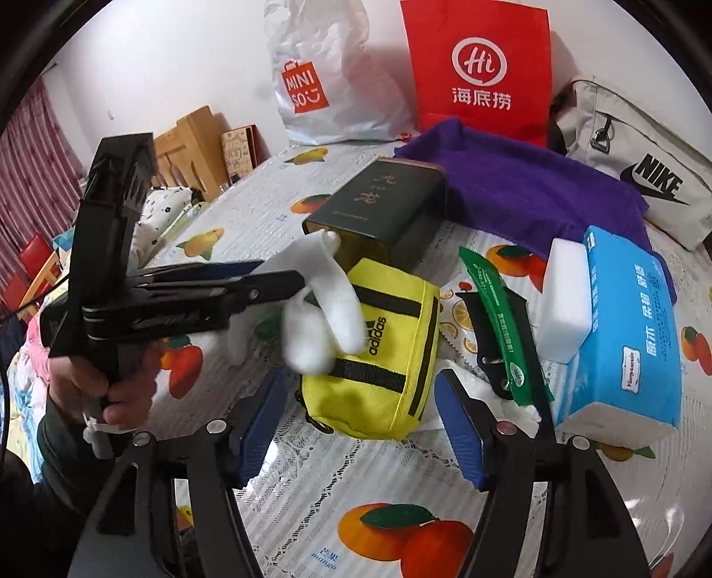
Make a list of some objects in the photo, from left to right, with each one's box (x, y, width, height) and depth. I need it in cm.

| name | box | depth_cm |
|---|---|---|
| white tissue | [222, 230, 145, 144] | 14.7 |
| yellow adidas pouch | [301, 258, 138, 182] | 13.4 |
| dark green box | [303, 157, 144, 115] | 18.9 |
| purple towel | [395, 118, 281, 185] | 27.6 |
| white tissue | [414, 359, 127, 79] | 13.4 |
| green sachet | [459, 247, 75, 159] | 18.1 |
| white sponge | [536, 239, 56, 125] | 13.3 |

